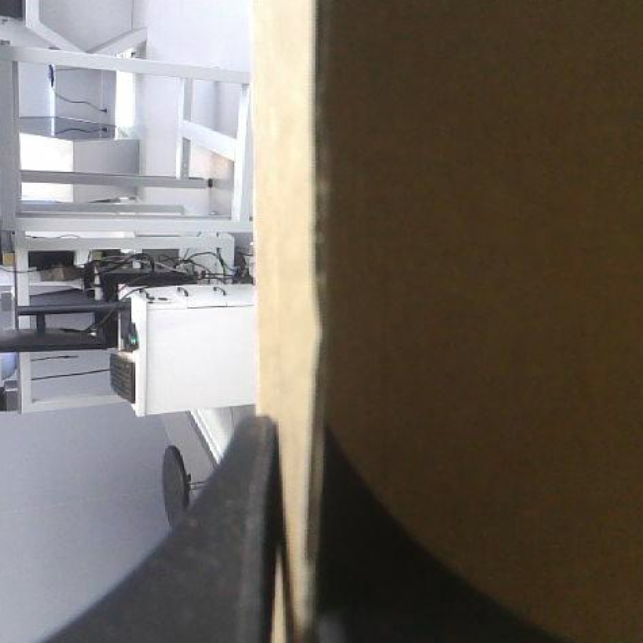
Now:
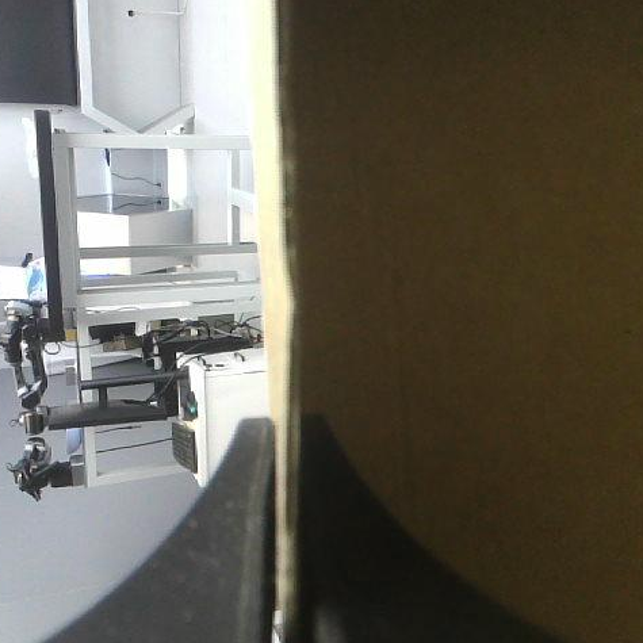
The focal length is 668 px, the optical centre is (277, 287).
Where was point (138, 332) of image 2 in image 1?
[79, 261]
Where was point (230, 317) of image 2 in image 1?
[175, 252]
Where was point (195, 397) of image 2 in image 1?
[136, 329]
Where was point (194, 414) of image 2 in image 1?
[134, 346]
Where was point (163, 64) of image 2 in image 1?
out of view
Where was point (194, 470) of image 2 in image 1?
[131, 400]
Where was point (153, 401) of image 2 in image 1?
[93, 331]
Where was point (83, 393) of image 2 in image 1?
[19, 319]
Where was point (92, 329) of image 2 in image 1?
[31, 254]
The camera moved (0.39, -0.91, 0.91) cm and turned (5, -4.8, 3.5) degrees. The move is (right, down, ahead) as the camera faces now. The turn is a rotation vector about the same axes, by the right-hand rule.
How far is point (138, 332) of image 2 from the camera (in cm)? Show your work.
In image 1: (79, 261)
Lens distortion: small
Without the rotation = (79, 261) rotated by (-5, 4.8, -3.5) degrees = (139, 329)
Parallax in y = 329 - 332 = -3 px, too small to triangulate
Estimated depth: about 296.2 cm
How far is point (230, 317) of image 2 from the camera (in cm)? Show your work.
In image 1: (175, 252)
Lens distortion: small
Without the rotation = (175, 252) rotated by (-5, 4.8, -3.5) degrees = (232, 315)
Parallax in x = 232 - 230 = 2 px, too small to triangulate
Estimated depth: about 285.1 cm
